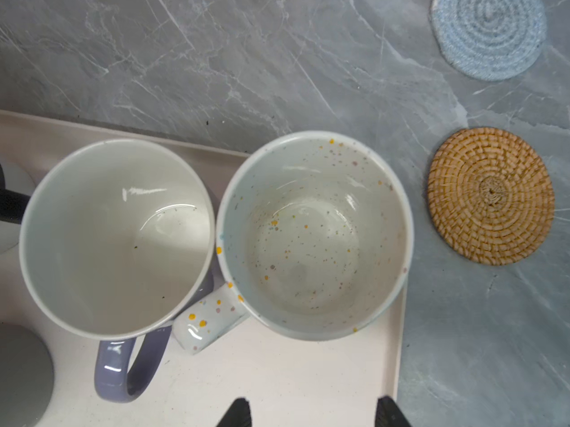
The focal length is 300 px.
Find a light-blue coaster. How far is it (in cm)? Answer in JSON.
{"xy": [489, 22], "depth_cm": 26.6}
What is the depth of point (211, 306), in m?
0.14
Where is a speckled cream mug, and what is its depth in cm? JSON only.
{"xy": [315, 218], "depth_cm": 22.5}
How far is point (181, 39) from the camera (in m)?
0.25
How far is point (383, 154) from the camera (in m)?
0.25
